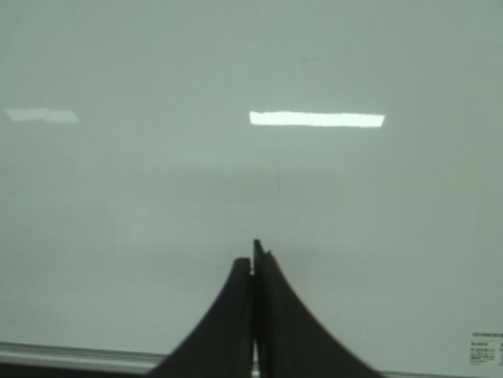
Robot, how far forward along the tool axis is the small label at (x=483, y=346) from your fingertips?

Approx. 5.7 inches.

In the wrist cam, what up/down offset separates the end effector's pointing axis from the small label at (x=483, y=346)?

6.3 inches down.

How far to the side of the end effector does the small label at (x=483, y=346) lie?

7.1 inches to the right.

